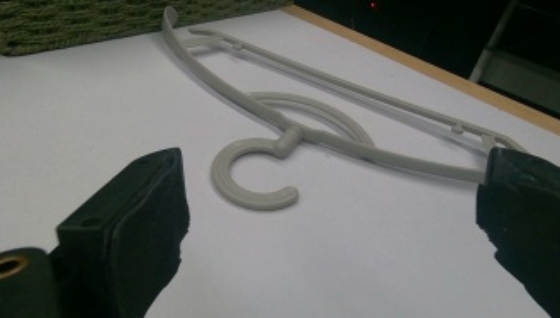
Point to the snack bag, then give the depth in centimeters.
snack bag not visible
What's the camera's distance to pixel (448, 79)?
48.4cm
For this image, determine the depth of pixel (472, 255).
22.7cm
